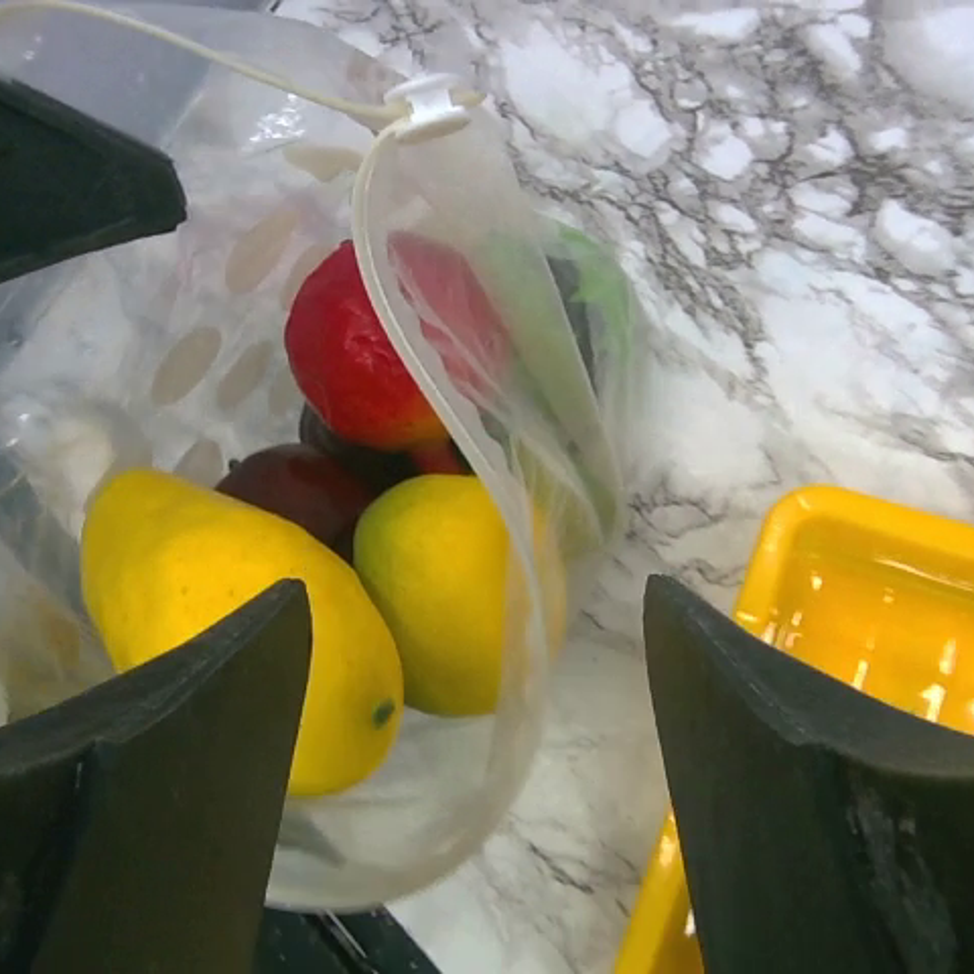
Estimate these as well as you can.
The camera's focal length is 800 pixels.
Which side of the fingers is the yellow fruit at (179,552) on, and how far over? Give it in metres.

0.074 meters to the left

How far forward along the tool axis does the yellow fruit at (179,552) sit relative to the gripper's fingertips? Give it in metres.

About 0.034 meters

